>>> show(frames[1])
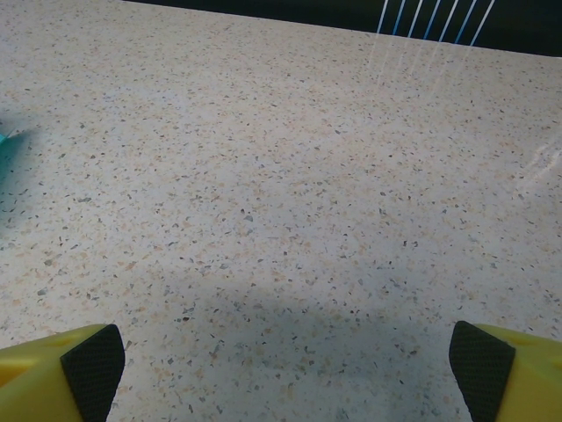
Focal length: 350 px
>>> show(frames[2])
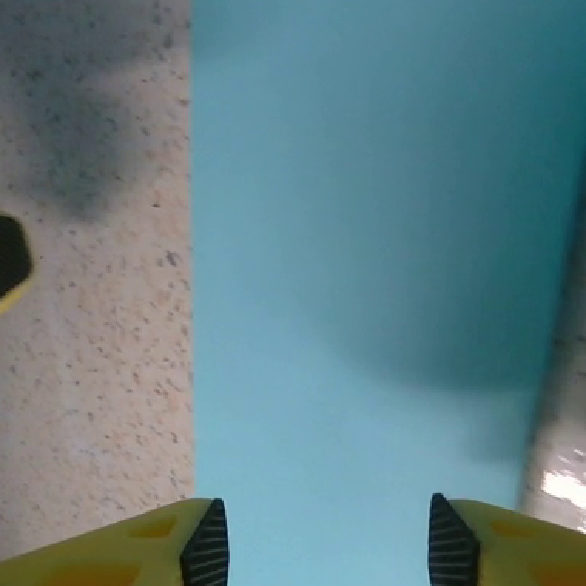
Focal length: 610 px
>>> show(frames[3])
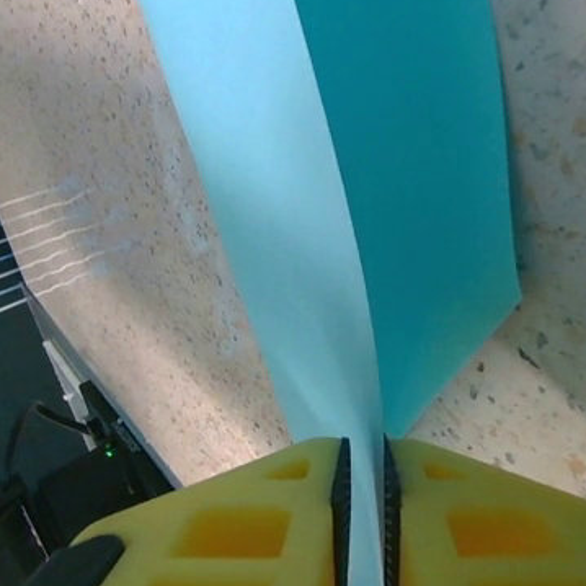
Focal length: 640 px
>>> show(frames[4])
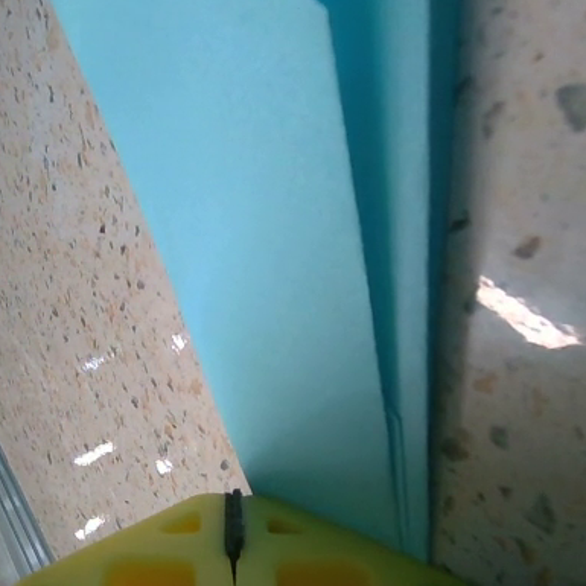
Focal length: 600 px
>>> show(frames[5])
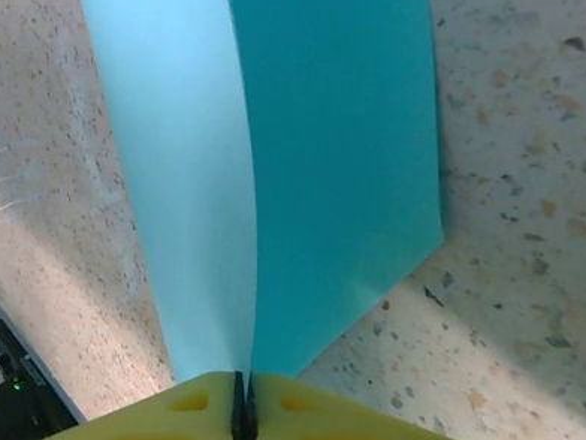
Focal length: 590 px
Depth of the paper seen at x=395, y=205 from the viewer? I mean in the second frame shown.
119 mm.

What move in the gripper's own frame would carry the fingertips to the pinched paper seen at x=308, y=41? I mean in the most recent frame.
8 mm to the right, 56 mm up and 4 mm forward to reach the pinched paper seen at x=308, y=41.

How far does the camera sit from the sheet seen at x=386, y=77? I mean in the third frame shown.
Roughly 76 mm.

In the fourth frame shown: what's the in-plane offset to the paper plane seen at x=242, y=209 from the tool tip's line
0 mm to the right and 50 mm up in the end effector's frame.

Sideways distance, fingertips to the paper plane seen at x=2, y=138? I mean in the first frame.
About 187 mm to the left.

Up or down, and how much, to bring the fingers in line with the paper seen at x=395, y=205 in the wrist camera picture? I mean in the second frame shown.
37 mm up in the wrist view.

